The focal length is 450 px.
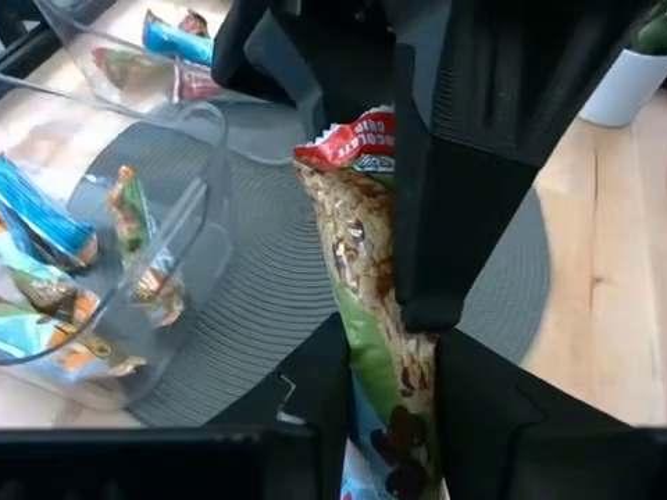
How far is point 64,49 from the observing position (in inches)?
18.63

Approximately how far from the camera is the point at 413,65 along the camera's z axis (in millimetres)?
78

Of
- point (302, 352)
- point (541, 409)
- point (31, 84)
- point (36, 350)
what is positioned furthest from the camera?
point (31, 84)

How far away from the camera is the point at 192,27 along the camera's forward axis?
1.427ft

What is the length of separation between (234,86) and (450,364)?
13.0 cm

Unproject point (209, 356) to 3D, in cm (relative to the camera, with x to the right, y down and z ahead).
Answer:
(-7.9, 6.8, 28.8)

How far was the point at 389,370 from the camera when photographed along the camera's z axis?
0.271 feet

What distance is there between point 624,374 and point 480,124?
288 mm

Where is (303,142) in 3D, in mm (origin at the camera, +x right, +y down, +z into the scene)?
(-26, -95, 400)

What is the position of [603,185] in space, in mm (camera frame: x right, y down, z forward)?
(237, -57, 387)

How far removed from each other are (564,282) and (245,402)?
0.322 meters

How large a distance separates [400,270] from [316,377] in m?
0.026

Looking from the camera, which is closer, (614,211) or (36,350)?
(36,350)

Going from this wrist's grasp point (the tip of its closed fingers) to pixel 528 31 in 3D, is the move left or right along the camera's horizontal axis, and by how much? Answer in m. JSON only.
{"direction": "right", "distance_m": 0.021}

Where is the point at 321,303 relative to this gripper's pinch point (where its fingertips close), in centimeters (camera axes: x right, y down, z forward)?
(-2.1, 1.7, 20.2)

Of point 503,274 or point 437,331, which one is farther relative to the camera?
point 503,274

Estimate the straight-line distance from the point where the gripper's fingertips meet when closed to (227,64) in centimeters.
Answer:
10.5

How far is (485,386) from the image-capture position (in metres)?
0.069

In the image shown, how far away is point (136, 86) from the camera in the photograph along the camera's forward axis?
1.427 ft

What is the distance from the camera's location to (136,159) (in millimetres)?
383

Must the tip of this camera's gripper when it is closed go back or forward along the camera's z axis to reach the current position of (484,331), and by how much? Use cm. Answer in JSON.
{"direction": "forward", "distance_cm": 19.4}

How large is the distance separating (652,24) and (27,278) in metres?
0.519

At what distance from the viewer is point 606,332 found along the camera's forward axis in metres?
0.305

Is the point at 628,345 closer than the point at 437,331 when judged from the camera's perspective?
No

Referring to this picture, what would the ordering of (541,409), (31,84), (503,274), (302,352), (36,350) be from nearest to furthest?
(541,409) → (302,352) → (36,350) → (503,274) → (31,84)

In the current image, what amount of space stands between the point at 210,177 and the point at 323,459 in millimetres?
206

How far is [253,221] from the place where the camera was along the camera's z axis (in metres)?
0.350
